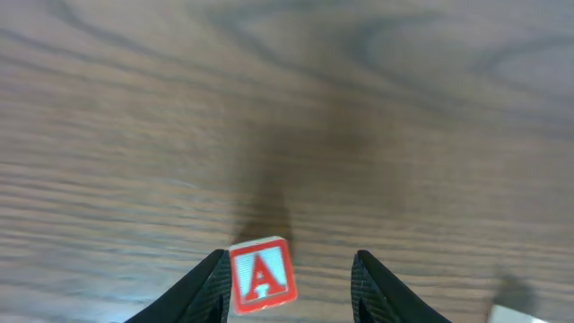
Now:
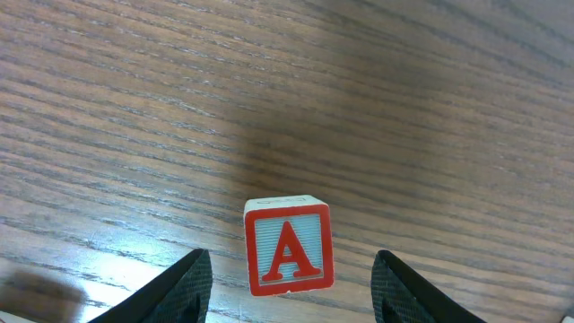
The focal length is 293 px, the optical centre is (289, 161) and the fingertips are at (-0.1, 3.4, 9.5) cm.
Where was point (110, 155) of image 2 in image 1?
[124, 226]
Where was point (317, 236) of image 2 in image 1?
[278, 263]
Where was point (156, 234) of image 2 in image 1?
[163, 282]
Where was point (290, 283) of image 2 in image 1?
[264, 300]
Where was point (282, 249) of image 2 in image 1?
[256, 274]
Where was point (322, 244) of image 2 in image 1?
[284, 267]
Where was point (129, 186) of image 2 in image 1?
[139, 247]
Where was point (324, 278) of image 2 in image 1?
[289, 293]
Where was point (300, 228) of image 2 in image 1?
[267, 258]
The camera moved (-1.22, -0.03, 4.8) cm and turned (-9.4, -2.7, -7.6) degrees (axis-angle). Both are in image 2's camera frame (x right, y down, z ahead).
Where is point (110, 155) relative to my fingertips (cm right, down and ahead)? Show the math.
Same point in image 1: (124, 226)
Lens distortion: small
With the camera's turn undone = (124, 226) rotated by (9.4, 2.7, 7.6) degrees = (141, 156)
Shift in x = 141 - 110 = 31 px
Pixels from centre = 141 - 289 = -148 px
Depth = (focal length * move right - pixels from centre * move ahead) / shift = (293 * (-1.22) - (-148) * 4.8) / 31 = (-357.46 - (-710.4)) / 31 = 352.94 / 31 = 11.4 cm
Right of the camera = (x - centre x) * depth / focal length = (110 - 289) * 11.4 / 293 = -7.0 cm
Down from the camera = (y - centre y) * depth / focal length = (155 - 161) * 11.4 / 293 = -0.2 cm
From the fingertips = (right, down, depth) - fingertips = (-7.0, -0.2, 11.4) - (-0.1, 3.4, 9.5) = (-6.9, -3.6, 1.9) cm
Would the fingertips close on that exact spot? no
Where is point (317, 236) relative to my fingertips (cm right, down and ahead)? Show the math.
Same point in image 1: (278, 263)
Lens distortion: small
With the camera's turn undone = (278, 263) rotated by (9.4, 2.7, 7.6) degrees = (282, 210)
Shift in x = 282 - 317 = -35 px
Pixels from centre = 282 - 289 = -7 px
Depth = (focal length * move right - pixels from centre * move ahead) / shift = (293 * (-1.22) - (-7) * 4.8) / (-35) = (-357.46 - (-33.6)) / (-35) = -323.86 / (-35) = 9.3 cm
Right of the camera = (x - centre x) * depth / focal length = (317 - 289) * 9.3 / 293 = 0.9 cm
Down from the camera = (y - centre y) * depth / focal length = (236 - 161) * 9.3 / 293 = 2.4 cm
From the fingertips = (right, down, depth) - fingertips = (0.9, 2.4, 9.3) - (-0.1, 3.4, 9.5) = (1.0, -1.0, -0.2) cm
Would the fingertips close on that exact spot? maybe
